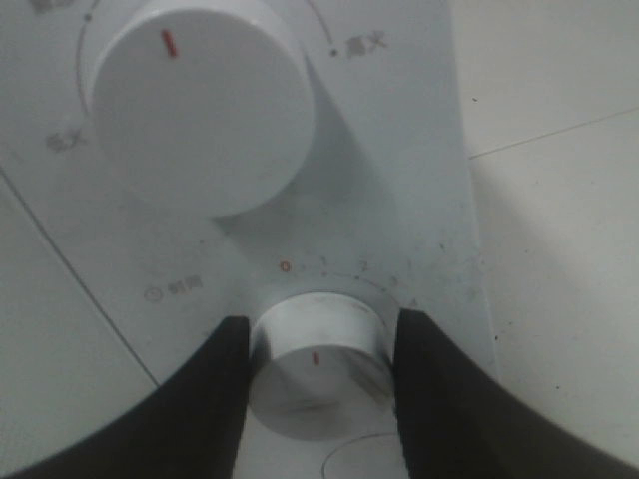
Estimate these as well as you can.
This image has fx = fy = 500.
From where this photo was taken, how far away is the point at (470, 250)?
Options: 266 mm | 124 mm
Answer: 124 mm
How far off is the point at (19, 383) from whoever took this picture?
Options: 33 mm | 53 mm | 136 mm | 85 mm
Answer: 136 mm
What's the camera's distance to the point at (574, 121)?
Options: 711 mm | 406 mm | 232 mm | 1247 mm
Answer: 406 mm
